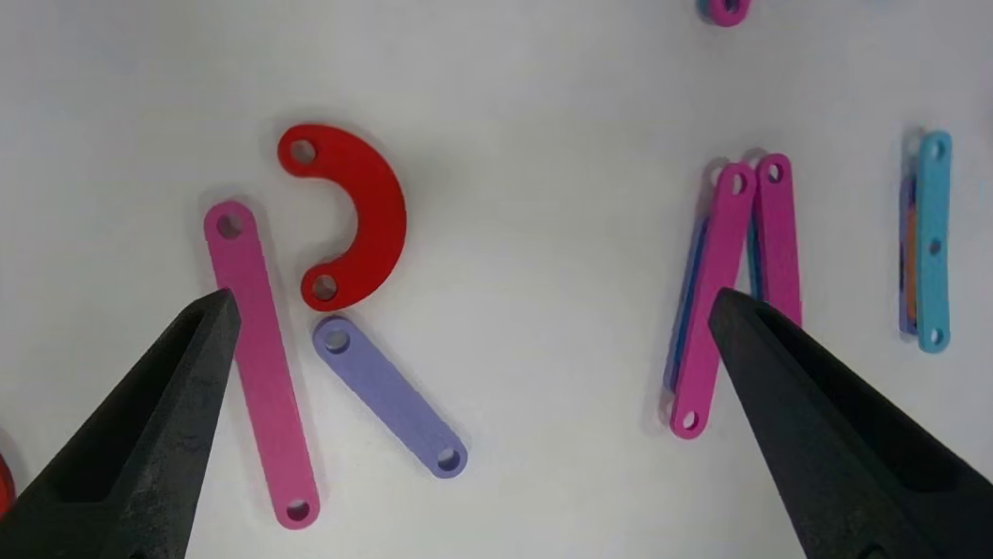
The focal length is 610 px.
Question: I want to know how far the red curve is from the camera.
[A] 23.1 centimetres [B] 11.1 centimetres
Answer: A

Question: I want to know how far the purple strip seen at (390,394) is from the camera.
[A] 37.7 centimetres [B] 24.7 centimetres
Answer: B

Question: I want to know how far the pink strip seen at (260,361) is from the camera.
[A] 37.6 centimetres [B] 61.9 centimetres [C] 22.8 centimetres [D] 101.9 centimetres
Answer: C

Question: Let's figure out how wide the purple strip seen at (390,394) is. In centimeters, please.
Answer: 1.9 centimetres

